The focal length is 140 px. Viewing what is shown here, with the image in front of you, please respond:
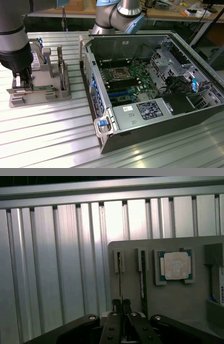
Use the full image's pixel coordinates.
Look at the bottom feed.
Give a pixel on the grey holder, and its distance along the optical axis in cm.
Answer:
[175,298], 23.0 cm

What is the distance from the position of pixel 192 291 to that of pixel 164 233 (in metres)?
0.108

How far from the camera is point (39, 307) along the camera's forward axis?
0.236 metres

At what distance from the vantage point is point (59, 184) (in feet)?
0.750

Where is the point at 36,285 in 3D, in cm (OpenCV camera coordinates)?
(-13.0, 4.0, 23.5)

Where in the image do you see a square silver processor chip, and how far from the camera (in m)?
(176, 265), 0.216 m

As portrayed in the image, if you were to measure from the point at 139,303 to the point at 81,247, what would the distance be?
13.7cm

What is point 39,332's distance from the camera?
0.777ft

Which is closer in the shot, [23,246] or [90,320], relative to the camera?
[90,320]

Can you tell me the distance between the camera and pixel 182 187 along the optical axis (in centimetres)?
23.4

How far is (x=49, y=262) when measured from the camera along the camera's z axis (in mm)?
235

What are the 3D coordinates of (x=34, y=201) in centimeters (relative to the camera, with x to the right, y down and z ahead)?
(-13.2, -10.3, 23.1)

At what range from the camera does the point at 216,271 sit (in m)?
0.211

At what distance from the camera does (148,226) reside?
0.235 meters

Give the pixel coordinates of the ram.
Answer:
(120, 281)

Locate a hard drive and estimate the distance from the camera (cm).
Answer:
[220,291], 20.5 cm

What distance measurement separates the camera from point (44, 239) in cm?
23.4

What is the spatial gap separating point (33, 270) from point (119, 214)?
175 millimetres

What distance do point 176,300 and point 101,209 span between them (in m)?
0.201

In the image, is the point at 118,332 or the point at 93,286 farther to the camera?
the point at 93,286

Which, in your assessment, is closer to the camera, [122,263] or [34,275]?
[122,263]
